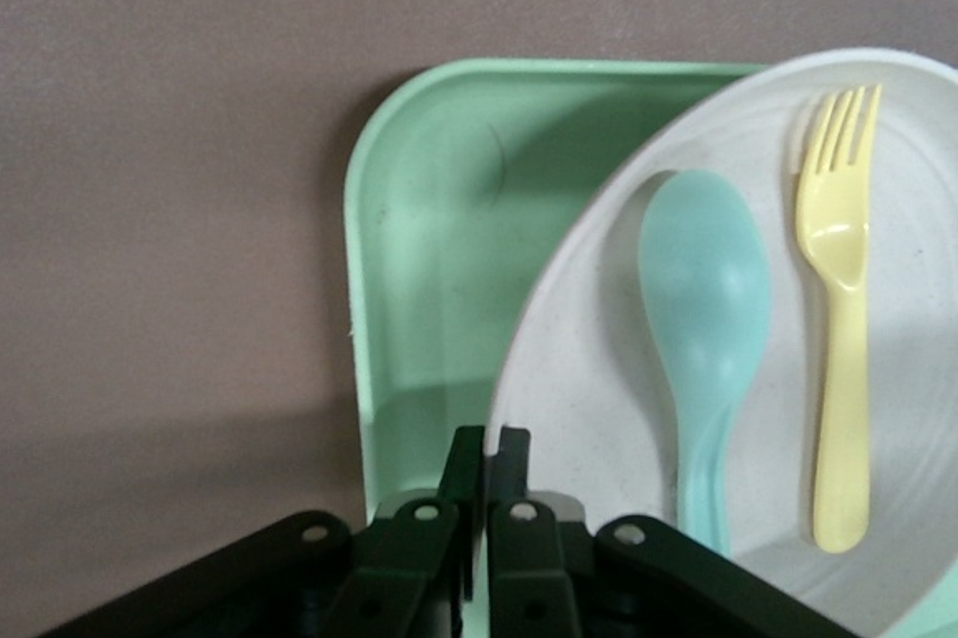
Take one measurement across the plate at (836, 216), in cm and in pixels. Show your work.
Physical size ≈ 12.9 cm
Endpoints: (726, 493), (901, 53)
Size in the image = √((901 - 726)² + (493 - 53)²) = 474 px
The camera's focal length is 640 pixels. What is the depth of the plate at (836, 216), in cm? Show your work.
Depth = focal length × physical size / size in the image = 640 × 12.9 / 474 = 17.4 cm
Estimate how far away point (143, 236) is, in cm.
13.8
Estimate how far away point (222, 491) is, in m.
0.156
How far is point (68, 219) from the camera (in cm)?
13.3
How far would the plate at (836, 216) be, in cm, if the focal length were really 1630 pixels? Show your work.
Depth = focal length × physical size / size in the image = 1630 × 12.9 / 474 = 44.4 cm
